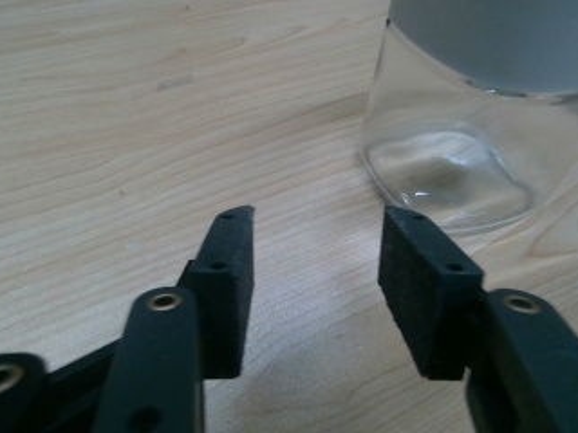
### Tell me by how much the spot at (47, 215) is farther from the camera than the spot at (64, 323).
4.3 cm.

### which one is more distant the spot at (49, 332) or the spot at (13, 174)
The spot at (13, 174).

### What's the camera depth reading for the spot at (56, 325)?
15.5 cm.

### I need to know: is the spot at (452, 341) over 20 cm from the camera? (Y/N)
N.

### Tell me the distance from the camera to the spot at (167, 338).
6.0 cm.

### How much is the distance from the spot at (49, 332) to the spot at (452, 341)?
14.7 cm.

